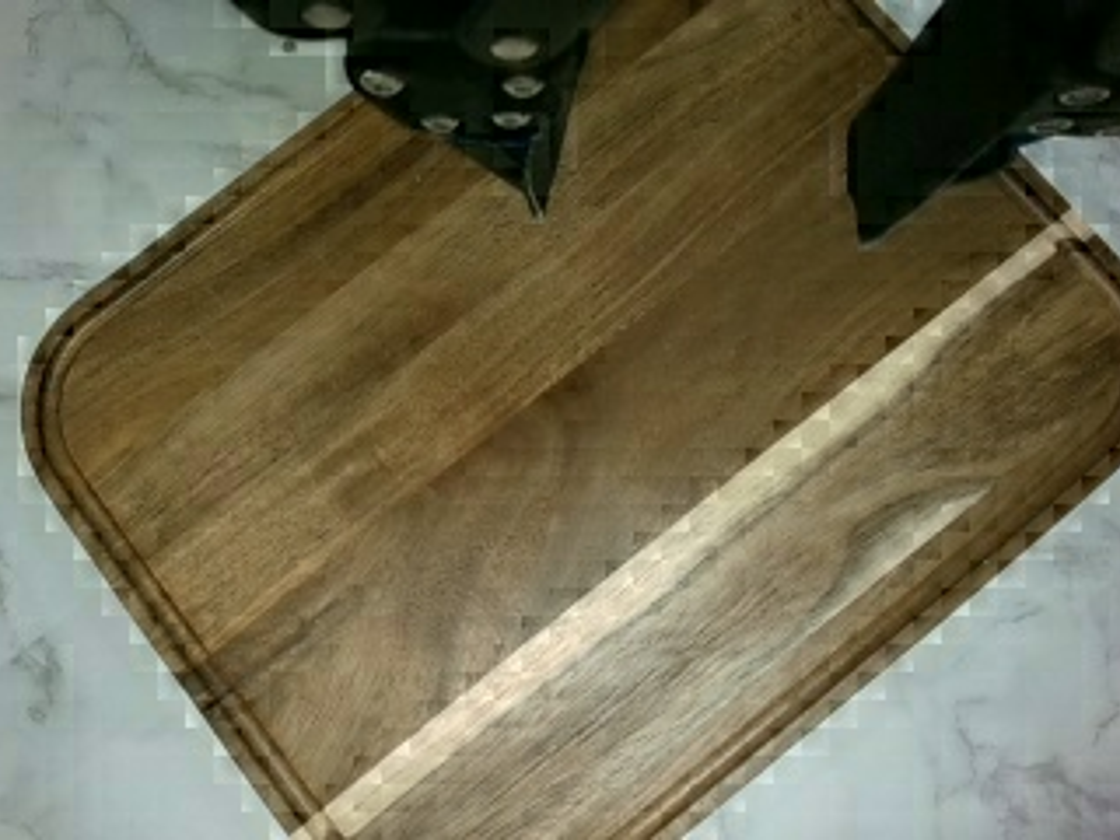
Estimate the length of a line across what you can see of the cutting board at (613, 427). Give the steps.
Actual span ≈ 30.8 cm
Opposite edges: (373, 112), (829, 711)
Apparent span = √((829 - 373)² + (711 - 112)²) = 753 px
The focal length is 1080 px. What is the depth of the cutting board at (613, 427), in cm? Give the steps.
Depth = focal length × actual span / apparent span = 1080 × 30.8 / 753 = 44.2 cm
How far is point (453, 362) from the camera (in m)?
0.444
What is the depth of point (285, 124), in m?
0.472
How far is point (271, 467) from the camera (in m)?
0.440
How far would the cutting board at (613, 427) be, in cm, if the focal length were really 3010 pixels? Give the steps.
Depth = focal length × actual span / apparent span = 3010 × 30.8 / 753 = 123.1 cm
